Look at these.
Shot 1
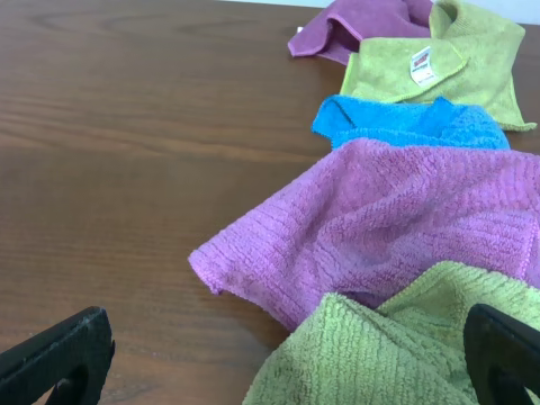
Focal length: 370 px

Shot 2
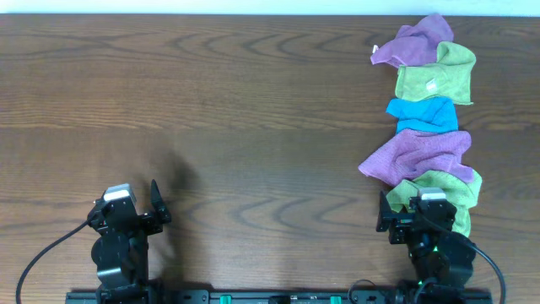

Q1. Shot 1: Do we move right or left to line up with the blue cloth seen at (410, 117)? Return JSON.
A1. {"result": "right"}

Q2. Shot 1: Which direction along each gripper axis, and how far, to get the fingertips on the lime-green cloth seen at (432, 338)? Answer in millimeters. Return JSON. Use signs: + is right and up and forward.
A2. {"right_mm": 71, "up_mm": -60, "forward_mm": 58}

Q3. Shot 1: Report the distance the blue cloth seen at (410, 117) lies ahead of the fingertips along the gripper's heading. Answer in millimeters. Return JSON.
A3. {"result_mm": 256}

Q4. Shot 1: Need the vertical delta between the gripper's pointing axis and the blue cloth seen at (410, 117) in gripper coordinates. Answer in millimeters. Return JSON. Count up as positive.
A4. {"up_mm": 4}

